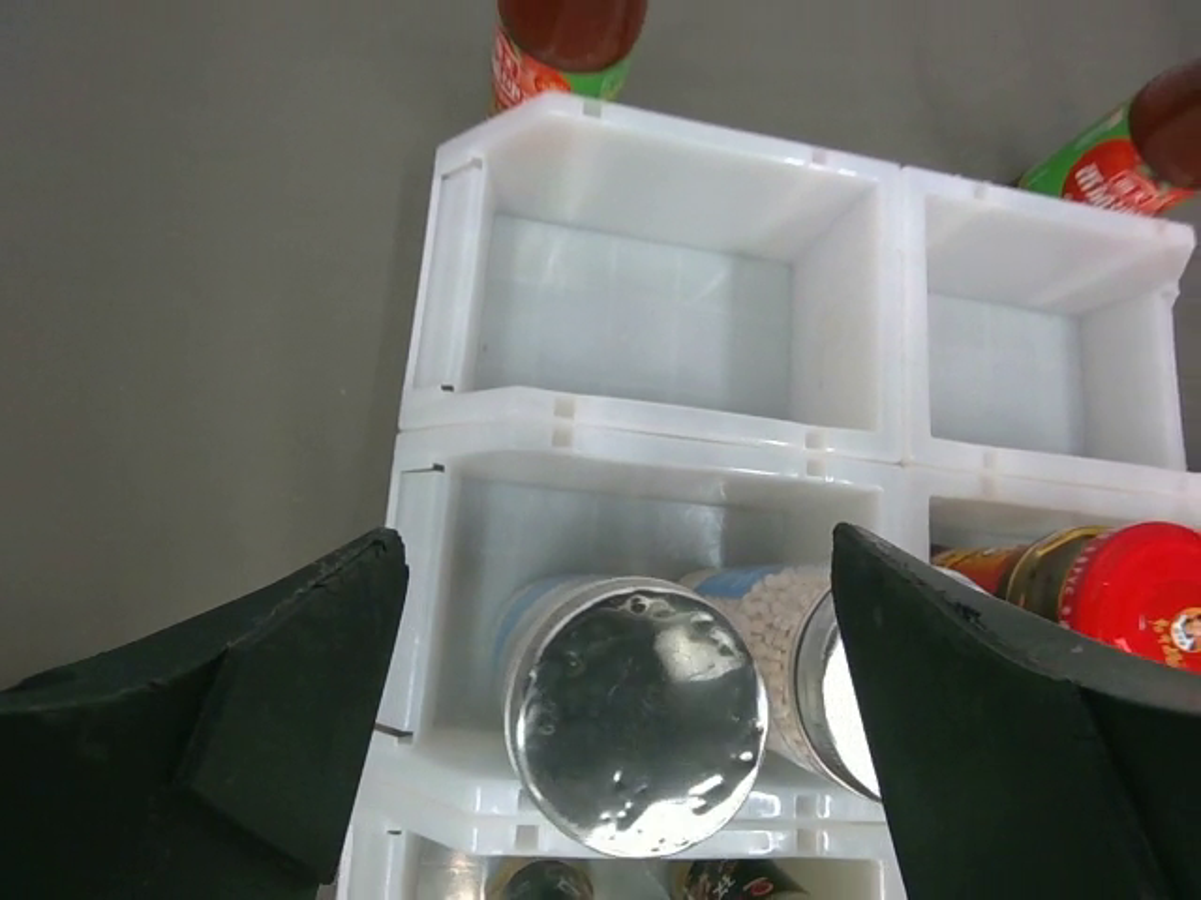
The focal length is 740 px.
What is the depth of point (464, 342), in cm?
27.5
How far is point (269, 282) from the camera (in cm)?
30.6
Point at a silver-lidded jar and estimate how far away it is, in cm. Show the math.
Pixel: (631, 689)
Edges: (615, 578), (655, 855)
Size in the image = sqrt((655 - 615)^2 + (855 - 578)^2) = 280 px
Physical size ≈ 5.8 cm
Depth = focal length * physical size / size in the image = 740 * 5.8 / 280 = 15.3 cm
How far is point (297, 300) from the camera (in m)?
0.307
